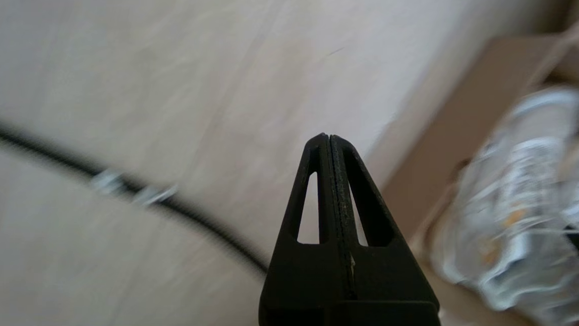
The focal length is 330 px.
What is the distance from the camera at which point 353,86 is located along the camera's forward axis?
390mm

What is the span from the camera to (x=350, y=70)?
0.38 metres

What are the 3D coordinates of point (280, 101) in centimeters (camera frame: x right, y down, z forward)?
(-1.2, -7.5, 39.7)

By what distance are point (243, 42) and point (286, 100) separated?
83mm

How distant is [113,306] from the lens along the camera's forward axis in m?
0.50

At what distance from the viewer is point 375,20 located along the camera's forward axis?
0.36m

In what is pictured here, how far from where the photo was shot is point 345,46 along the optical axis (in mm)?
374

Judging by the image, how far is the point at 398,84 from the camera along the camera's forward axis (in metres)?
0.39

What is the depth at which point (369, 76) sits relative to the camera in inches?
15.18

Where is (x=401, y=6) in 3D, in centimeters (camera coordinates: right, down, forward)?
(12.6, -17.6, 35.9)

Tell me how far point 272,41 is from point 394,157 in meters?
0.21

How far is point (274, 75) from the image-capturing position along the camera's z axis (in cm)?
38.6

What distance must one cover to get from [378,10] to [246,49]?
6.10 inches

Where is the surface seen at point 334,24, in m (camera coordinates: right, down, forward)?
(0.050, -0.157, 0.367)

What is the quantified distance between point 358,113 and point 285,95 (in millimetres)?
92

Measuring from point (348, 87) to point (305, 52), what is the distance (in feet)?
0.21

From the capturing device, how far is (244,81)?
38.7cm

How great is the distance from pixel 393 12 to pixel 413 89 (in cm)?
9.1
